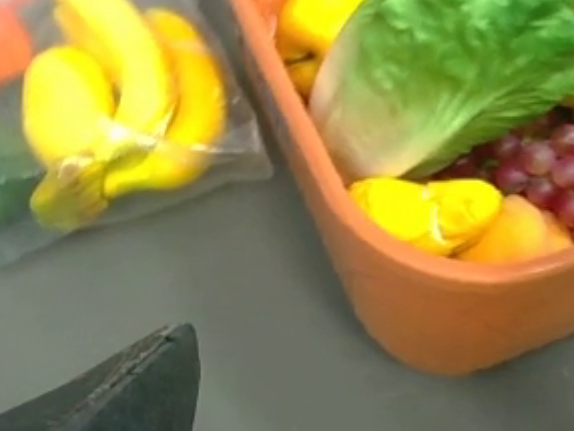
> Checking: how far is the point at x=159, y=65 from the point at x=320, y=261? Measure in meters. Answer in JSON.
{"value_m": 0.166}
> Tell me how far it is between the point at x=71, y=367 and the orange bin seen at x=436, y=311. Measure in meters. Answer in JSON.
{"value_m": 0.237}
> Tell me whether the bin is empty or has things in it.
The bin has things in it.
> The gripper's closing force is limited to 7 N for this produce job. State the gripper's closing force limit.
7 N
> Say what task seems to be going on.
The robot seems to be sorting or packing fruit and vegetables, though the photo doesn't show which way they are being moved.
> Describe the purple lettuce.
The lettuce isn't purple; it is green and leafy, with a pale base.
